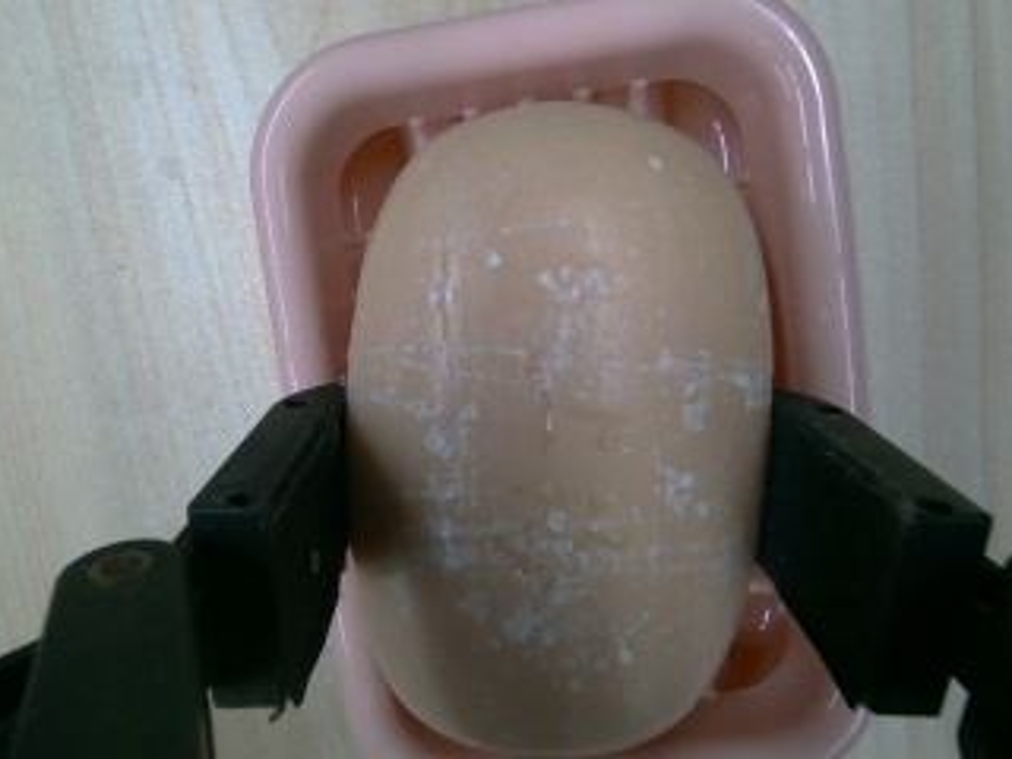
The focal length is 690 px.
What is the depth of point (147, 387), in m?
0.14
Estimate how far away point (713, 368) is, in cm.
7.8
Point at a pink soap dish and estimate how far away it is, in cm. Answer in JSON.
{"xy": [709, 64], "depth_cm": 9.4}
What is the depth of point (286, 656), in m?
0.07
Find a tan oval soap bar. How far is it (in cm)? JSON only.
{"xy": [561, 349], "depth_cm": 7.5}
